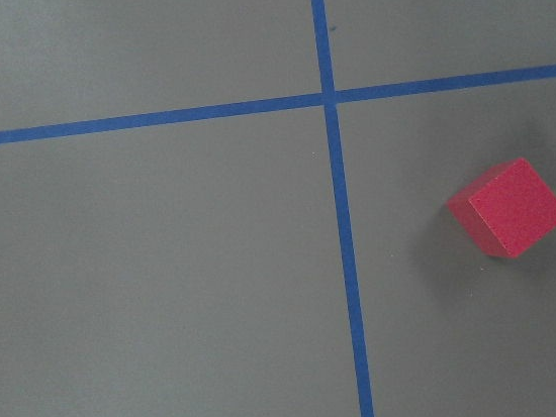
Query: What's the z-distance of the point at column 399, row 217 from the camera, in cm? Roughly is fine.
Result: 37 cm.
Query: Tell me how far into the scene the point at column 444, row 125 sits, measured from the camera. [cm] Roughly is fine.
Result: 37 cm.
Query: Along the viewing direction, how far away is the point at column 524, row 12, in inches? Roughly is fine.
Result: 14 in.
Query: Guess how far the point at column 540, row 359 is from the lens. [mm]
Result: 360 mm.
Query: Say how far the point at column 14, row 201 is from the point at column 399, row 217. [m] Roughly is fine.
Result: 0.31 m.
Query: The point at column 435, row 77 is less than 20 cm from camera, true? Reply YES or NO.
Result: NO.
